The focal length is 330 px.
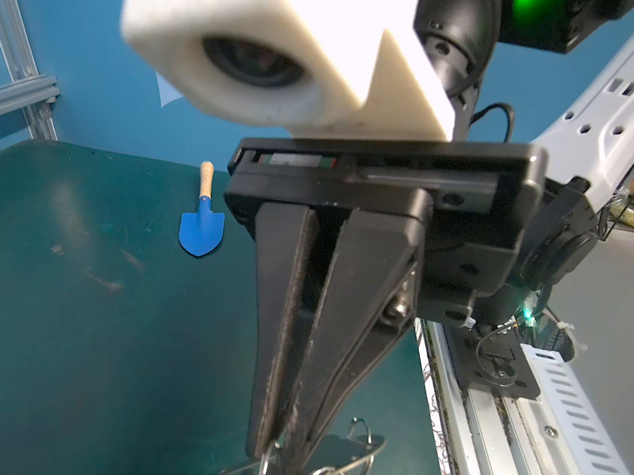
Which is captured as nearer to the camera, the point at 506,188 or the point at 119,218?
the point at 506,188

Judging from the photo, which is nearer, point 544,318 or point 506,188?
point 506,188

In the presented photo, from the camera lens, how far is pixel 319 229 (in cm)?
12.6

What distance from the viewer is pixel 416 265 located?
118mm

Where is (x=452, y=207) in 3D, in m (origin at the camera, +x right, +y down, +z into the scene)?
(0.041, -0.007, 0.115)

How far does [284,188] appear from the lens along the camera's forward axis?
0.420 feet

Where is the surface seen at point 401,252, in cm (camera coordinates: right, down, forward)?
(2.4, 0.5, 10.6)

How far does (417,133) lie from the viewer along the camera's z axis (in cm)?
11.8

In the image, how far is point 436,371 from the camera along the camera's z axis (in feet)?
1.080

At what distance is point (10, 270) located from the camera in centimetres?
31.7

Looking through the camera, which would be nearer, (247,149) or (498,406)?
(247,149)

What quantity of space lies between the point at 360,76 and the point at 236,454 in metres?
0.241

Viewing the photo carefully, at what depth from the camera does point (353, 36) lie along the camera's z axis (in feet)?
0.210

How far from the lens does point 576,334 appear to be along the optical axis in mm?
414

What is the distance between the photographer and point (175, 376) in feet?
0.847

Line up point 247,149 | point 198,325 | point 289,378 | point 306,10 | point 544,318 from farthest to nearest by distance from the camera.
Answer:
1. point 544,318
2. point 198,325
3. point 247,149
4. point 289,378
5. point 306,10

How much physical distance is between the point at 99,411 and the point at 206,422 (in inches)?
3.36

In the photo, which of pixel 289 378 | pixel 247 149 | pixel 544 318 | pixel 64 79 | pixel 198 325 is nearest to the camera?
pixel 289 378

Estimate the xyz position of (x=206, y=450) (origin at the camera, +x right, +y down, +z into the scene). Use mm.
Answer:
(-81, 147, 216)

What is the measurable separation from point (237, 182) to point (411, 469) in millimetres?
237

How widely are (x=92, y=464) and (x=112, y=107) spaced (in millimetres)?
592

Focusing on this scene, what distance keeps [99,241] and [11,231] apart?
0.115m

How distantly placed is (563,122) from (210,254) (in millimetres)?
351
